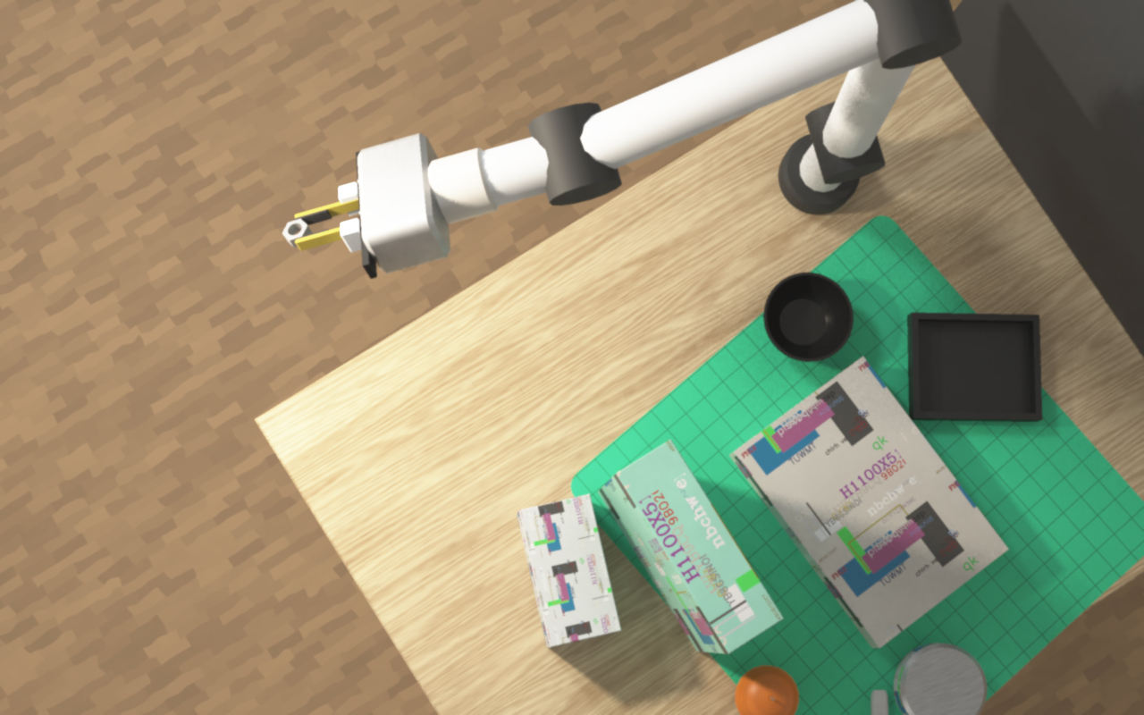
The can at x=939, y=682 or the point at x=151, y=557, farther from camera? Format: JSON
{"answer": "point at x=151, y=557"}
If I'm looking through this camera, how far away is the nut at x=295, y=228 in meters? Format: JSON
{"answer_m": 1.53}
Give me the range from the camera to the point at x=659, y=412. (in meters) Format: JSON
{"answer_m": 1.86}
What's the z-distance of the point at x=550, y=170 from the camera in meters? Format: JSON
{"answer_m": 1.46}
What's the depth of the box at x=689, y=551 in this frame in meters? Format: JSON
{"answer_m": 1.62}
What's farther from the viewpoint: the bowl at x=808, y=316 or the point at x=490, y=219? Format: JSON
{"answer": "point at x=490, y=219"}
